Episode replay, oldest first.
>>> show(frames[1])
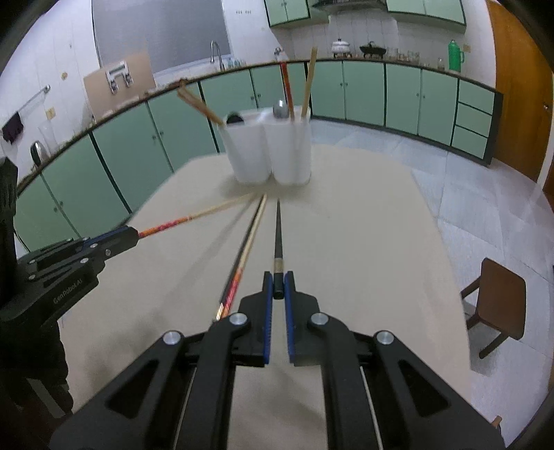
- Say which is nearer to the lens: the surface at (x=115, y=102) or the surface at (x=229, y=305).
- The surface at (x=229, y=305).
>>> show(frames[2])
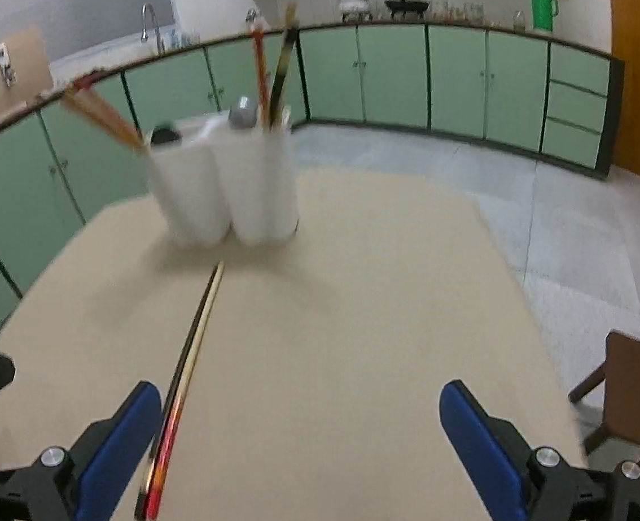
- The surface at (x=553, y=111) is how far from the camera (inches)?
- 59.5 inches.
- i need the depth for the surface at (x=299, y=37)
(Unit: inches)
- 83.4 inches.
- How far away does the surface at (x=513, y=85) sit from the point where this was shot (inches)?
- 62.2 inches.
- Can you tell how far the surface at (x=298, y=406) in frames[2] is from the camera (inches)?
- 8.1 inches.
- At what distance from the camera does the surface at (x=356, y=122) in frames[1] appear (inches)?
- 80.2 inches.
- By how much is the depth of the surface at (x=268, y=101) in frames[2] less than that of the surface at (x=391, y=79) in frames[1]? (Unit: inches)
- 46.2 inches.
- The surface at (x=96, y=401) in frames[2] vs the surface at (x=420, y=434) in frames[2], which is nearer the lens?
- The surface at (x=420, y=434) in frames[2].
